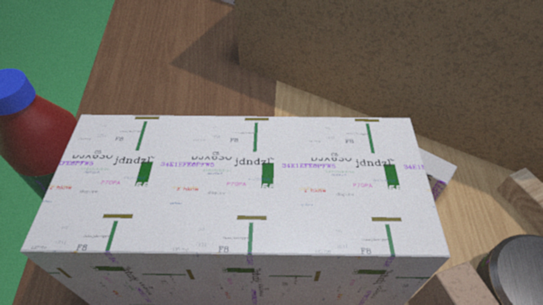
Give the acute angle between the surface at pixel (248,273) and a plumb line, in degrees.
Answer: 0
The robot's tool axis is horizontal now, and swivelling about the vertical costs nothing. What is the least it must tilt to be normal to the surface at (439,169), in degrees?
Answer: 90
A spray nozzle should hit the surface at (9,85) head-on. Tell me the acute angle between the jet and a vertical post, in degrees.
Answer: 0
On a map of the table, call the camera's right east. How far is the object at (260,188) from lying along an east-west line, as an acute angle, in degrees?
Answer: 1
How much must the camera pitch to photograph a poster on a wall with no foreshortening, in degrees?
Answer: 52
